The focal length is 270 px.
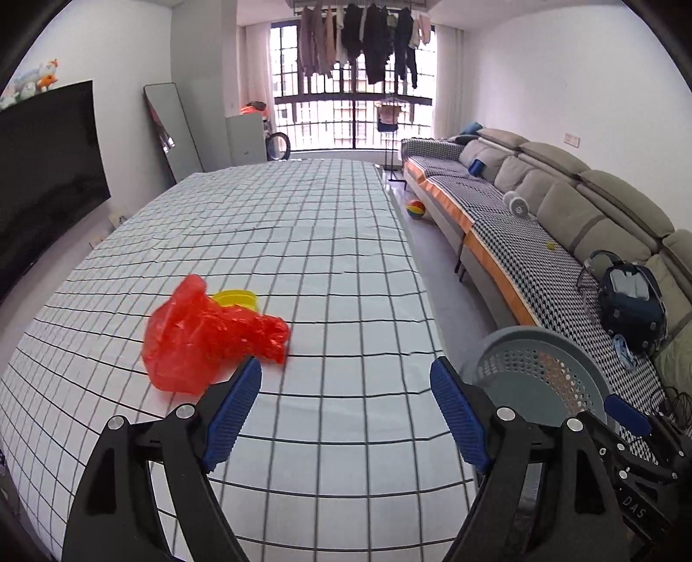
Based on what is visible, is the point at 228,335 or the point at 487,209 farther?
the point at 487,209

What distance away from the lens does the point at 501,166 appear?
5.750ft

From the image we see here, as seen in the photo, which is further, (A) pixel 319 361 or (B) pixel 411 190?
(B) pixel 411 190

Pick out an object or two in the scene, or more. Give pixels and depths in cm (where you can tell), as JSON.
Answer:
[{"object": "television", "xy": [48, 172]}, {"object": "dark backpack", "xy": [632, 302]}, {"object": "long sofa", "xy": [562, 207], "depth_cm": 108.1}, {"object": "striped ball", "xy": [416, 209], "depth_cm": 218.4}, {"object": "checked tablecloth", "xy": [325, 259], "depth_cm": 40.3}, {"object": "grey perforated basket", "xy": [541, 372], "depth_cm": 33.3}]

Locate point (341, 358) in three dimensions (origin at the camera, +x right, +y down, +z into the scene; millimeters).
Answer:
(-5, 70, 263)

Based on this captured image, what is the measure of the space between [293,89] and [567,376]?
4117 mm

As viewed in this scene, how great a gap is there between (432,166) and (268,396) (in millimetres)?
2361

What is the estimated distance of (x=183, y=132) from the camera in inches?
65.66

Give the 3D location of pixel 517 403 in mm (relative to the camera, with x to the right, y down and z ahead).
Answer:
(304, 202, 370)

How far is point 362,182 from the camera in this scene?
2.323 ft

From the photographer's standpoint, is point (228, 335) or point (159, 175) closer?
point (228, 335)

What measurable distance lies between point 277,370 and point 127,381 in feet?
0.634

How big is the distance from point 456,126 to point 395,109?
104.0 centimetres

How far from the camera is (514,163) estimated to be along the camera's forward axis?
162.8 centimetres

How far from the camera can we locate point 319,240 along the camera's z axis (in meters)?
0.446

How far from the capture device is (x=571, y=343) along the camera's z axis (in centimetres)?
28.5

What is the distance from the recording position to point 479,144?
2.136 m

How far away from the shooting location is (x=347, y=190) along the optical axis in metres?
0.649
